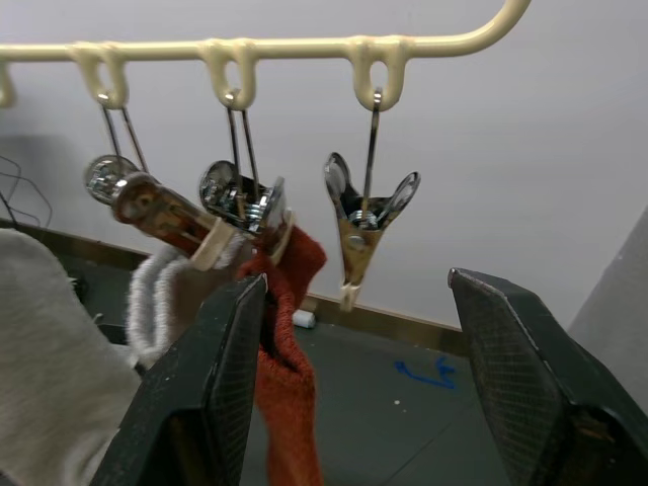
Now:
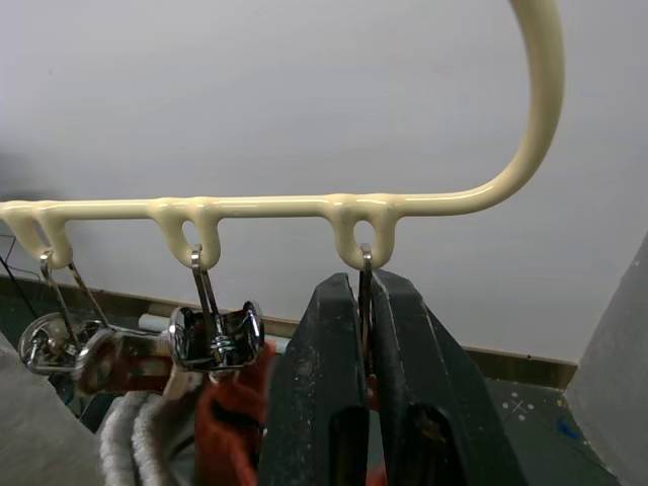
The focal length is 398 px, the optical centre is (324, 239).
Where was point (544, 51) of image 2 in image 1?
out of view
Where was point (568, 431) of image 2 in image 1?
hidden
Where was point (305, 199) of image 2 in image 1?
moved
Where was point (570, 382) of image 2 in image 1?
hidden
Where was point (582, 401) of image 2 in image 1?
hidden
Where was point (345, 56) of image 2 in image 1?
[361, 26]
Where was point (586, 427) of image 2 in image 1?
hidden
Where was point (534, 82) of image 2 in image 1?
out of view
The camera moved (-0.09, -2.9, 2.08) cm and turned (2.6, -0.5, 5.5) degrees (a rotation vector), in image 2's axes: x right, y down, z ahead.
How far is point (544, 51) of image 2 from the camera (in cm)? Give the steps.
Same point in image 1: out of view, so can't triangulate
Depth: about 7.1 cm
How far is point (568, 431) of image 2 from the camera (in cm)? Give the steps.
Same point in image 1: hidden, so can't triangulate
Depth: about 87.0 cm
